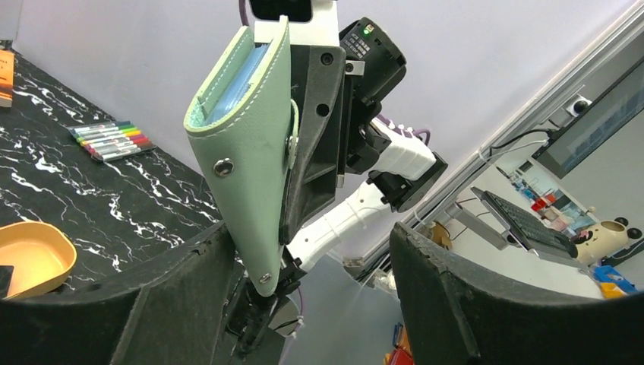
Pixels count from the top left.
<question>Lateral offset, tool tip to the pale green leather @ (244, 138)? Roughly is fine. Answer in a sentence.</question>
<answer>To line the gripper up with the pale green leather @ (244, 138), it needs to move 0.02 m to the left.</answer>
